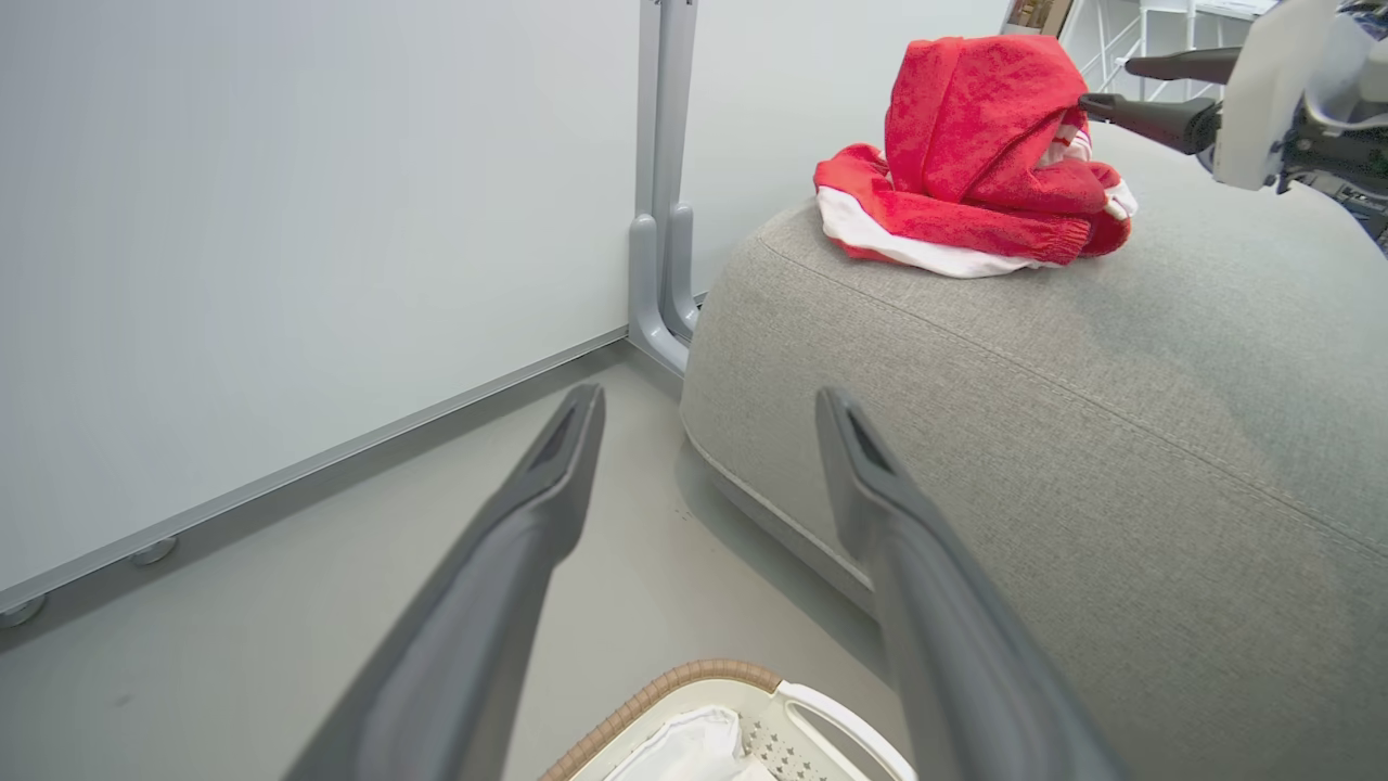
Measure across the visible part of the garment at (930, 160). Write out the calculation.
Actual size: about 18.9 cm
Endpoints: (816, 173), (1089, 143)
Size in the image = sqrt((1089 - 816)^2 + (173 - 143)^2) = 275 px
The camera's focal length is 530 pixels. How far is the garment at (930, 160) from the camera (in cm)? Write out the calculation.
Distance = focal length * actual size / size in the image = 530 * 18.9 / 275 = 36.4 cm
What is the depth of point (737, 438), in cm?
48.2
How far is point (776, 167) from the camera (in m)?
0.815
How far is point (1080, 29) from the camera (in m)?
2.769
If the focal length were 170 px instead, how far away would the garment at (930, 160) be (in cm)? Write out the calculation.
Distance = focal length * actual size / size in the image = 170 * 18.9 / 275 = 11.7 cm
